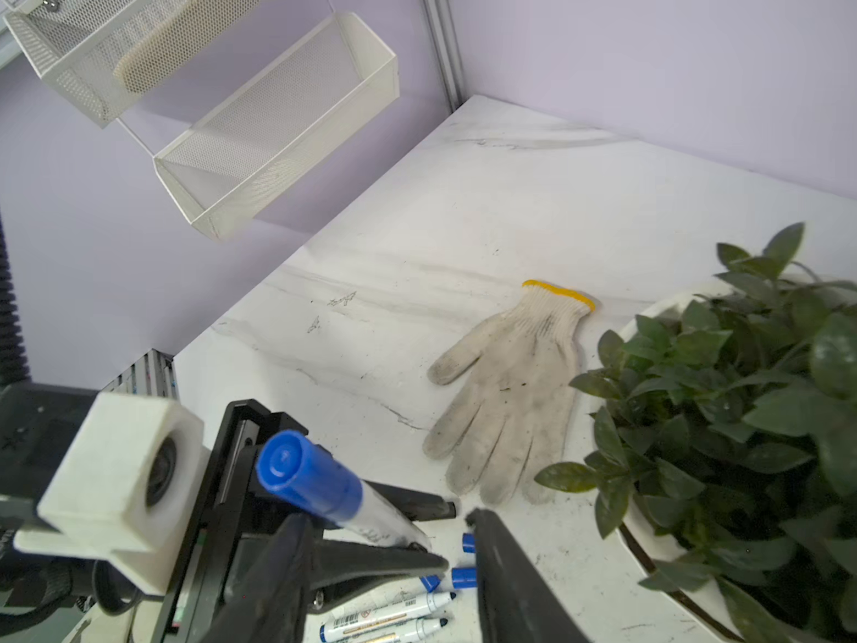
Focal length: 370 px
[request] Asked which side of the blue pen cap near [302, 475] the white work glove is on, which answer would be the truth, right or left?
(1) left
(2) right
[reply] (2)
[request] If the gripper was sweeping rightward in the camera view to line up with the white work glove and stopped now, which describes its error, stopped short or overshot?
(1) stopped short
(2) overshot
[reply] (1)
[request] Which has fewer pixel columns between it and the image's left edge: the blue pen cap near [302, 475] or the plant?
(1) the blue pen cap
(2) the plant
[reply] (1)
